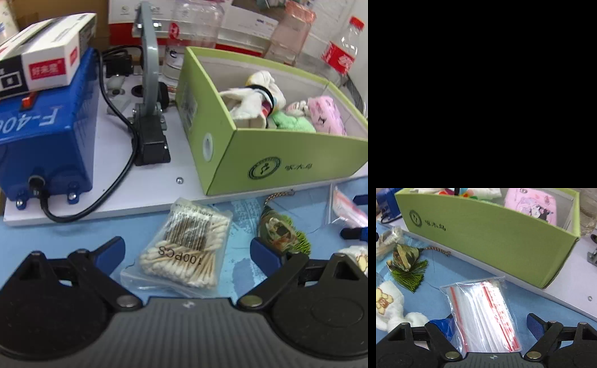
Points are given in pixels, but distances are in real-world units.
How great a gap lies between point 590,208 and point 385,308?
13.22 inches

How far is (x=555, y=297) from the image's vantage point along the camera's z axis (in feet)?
0.53

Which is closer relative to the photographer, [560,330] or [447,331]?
[560,330]

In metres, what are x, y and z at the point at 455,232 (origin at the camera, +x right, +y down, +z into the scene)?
(-0.040, -0.058, 0.169)

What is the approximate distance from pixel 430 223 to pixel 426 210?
24mm

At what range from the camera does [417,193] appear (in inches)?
5.75

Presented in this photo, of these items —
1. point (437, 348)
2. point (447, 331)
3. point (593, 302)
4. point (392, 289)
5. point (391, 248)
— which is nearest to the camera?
point (437, 348)

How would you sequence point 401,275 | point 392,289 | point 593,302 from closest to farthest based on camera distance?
point 392,289, point 593,302, point 401,275

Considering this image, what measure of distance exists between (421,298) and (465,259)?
0.283 feet

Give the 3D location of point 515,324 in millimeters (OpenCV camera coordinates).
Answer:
(33, 54, 155)

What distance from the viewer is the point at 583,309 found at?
0.15 meters

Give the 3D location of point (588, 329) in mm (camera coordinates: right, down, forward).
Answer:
(65, 33, 67)

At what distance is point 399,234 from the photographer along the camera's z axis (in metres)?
0.22

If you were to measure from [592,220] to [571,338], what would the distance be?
24.6 cm

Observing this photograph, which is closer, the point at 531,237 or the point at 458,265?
the point at 531,237

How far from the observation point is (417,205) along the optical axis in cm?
16.5

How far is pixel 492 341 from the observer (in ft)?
0.44

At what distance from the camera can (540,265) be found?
0.440ft

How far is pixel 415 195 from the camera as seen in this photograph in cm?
15.1

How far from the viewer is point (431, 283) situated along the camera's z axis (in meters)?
0.19

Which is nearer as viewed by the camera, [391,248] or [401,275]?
[401,275]

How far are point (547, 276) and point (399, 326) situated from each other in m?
0.14

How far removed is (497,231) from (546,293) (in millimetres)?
99
